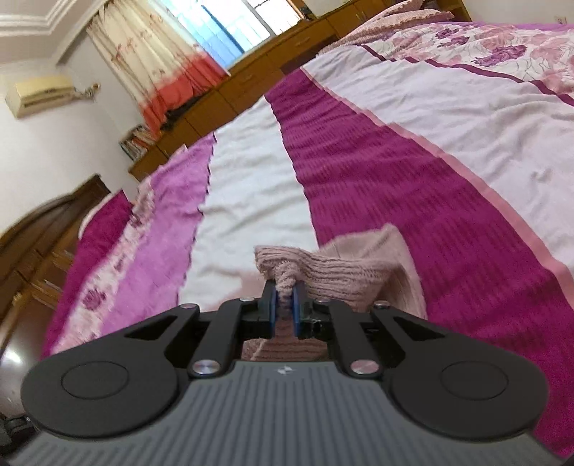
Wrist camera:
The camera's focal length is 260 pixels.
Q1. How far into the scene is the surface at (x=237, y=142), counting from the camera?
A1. 88.8 cm.

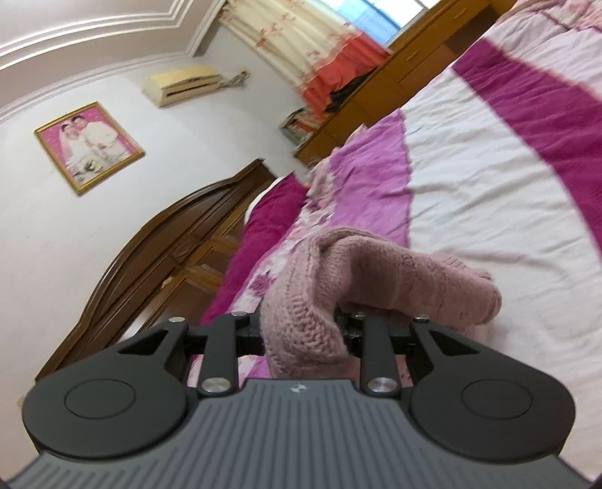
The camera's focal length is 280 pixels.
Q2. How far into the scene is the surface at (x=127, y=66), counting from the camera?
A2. 187.7 cm.

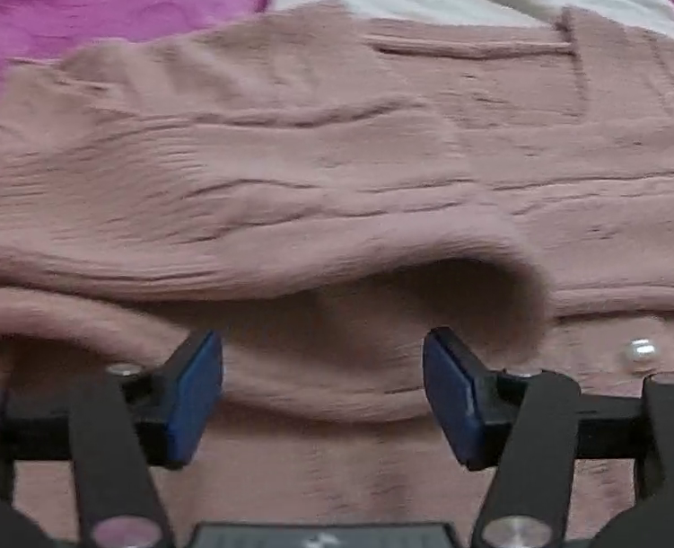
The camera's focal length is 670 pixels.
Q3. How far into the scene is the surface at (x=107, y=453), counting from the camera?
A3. 7.8 cm.

